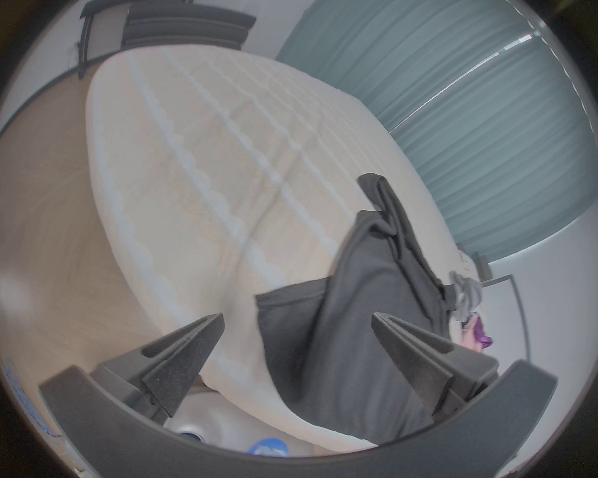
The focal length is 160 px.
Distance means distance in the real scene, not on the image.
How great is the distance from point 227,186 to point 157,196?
0.064 meters

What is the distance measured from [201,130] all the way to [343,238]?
213 millimetres

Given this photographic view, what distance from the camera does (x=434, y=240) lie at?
498 millimetres

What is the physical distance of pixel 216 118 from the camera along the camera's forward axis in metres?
0.159

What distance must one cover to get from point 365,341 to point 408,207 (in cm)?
42.3

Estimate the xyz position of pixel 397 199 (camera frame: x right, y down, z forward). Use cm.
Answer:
(19.0, -7.5, 27.5)

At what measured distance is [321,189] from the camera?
21.4 cm

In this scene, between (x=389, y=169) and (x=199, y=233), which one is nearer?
(x=199, y=233)

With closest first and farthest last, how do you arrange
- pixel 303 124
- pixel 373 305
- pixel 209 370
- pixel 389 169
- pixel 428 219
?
pixel 209 370 < pixel 373 305 < pixel 303 124 < pixel 389 169 < pixel 428 219

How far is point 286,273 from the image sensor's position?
5.60 inches

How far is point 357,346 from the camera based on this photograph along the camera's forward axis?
0.146 metres

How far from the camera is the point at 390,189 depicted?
272 millimetres

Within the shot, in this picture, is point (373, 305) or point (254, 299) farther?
point (373, 305)

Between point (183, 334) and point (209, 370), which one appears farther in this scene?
point (209, 370)

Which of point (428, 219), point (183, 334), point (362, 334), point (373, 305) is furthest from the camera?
point (428, 219)

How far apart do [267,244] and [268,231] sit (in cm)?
1.3

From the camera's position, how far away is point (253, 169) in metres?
0.164

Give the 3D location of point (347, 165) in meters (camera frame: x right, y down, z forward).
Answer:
(0.094, -0.142, 0.287)

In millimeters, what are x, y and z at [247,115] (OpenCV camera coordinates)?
(-73, -176, 190)

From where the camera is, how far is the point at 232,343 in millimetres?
100

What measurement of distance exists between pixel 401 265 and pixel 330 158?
8.69 inches

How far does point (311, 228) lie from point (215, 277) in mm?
110

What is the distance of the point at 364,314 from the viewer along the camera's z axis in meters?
0.167
